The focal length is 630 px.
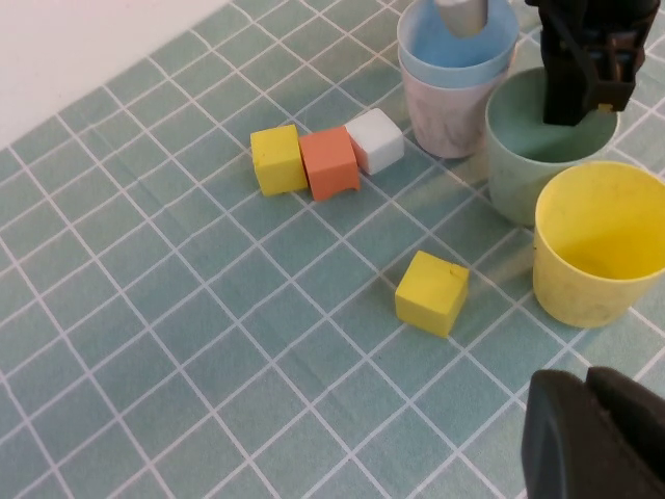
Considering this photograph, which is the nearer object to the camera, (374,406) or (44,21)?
(374,406)

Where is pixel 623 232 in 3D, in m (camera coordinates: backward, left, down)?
(-0.379, -0.172, -0.014)

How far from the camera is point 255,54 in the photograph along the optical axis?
0.569 metres

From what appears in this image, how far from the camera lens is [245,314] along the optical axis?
431 mm

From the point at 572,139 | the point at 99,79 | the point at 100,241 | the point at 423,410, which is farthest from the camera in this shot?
the point at 99,79

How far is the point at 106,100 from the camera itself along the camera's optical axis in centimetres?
56.1

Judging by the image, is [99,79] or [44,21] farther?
[99,79]

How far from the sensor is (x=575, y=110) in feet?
1.278

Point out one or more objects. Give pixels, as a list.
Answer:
- green cup [529,157]

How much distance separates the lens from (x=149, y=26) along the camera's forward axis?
574 mm

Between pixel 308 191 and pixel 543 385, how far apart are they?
38.3 cm

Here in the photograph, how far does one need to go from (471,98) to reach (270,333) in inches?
7.92

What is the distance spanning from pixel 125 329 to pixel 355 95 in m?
0.262

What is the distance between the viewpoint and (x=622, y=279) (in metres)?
0.403

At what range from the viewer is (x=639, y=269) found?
38.3 centimetres

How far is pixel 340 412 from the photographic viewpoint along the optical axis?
1.269 ft

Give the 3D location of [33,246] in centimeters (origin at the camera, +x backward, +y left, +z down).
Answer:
(-48.6, 22.9, -0.6)

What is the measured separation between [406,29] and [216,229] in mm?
195
